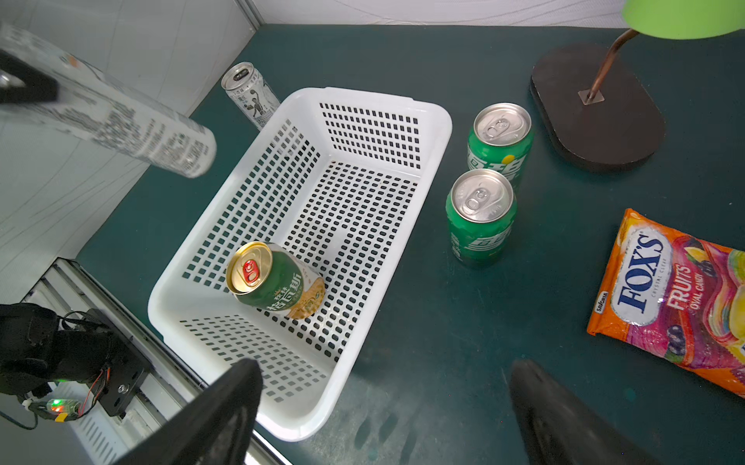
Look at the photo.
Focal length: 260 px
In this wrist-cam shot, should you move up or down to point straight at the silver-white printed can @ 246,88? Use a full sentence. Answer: In the camera picture, the vertical way to aim at the silver-white printed can @ 246,88 is up.
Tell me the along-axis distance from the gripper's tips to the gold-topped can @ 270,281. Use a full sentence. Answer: Along the gripper's pointing direction, the gold-topped can @ 270,281 lies ahead of the fingertips by 15.2 cm.
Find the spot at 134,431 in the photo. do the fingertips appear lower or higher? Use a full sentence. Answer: The fingertips are higher in the photo.
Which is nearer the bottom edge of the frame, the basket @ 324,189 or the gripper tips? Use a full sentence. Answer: The gripper tips are nearer the bottom of the frame than the basket @ 324,189.
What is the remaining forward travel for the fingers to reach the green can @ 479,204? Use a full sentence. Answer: Along the tool axis, the green can @ 479,204 sits beyond the tool tip by 17.0 cm.
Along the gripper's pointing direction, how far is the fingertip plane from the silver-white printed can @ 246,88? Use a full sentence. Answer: Depth-wise, along the approach, the silver-white printed can @ 246,88 lies in front of the fingers by 37.7 cm.
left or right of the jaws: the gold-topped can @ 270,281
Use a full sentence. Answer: From the hand's current position, the gold-topped can @ 270,281 is to the left.
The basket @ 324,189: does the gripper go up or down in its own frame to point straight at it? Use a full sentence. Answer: In the gripper frame, pointing straight at the basket @ 324,189 requires the gripper to move down.
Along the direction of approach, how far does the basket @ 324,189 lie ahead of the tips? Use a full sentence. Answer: Only counting the approach direction, the basket @ 324,189 is forward of the fingertip plane by 36.4 cm.
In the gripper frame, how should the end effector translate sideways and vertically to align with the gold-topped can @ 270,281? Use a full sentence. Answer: The in-plane displacement from the gripper axis to the gold-topped can @ 270,281 amounts to 11.3 cm to the left and 7.8 cm down.
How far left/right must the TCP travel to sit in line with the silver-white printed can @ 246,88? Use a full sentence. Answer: The side-to-side move that centers the gripper on the silver-white printed can @ 246,88 is 20.3 cm to the left.
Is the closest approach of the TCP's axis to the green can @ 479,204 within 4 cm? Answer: no
